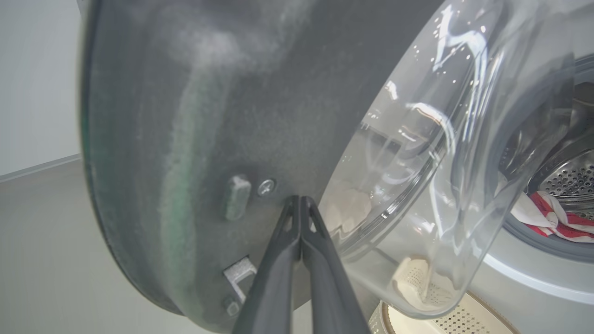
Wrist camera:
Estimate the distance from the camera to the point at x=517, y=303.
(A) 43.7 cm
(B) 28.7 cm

(A) 43.7 cm

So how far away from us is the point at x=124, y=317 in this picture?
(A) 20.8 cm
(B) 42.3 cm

(B) 42.3 cm

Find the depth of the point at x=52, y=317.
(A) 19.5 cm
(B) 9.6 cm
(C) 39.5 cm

(C) 39.5 cm

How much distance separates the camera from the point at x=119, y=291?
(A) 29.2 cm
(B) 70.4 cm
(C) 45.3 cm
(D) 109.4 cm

(C) 45.3 cm

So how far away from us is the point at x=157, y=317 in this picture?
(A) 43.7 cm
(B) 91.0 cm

(A) 43.7 cm

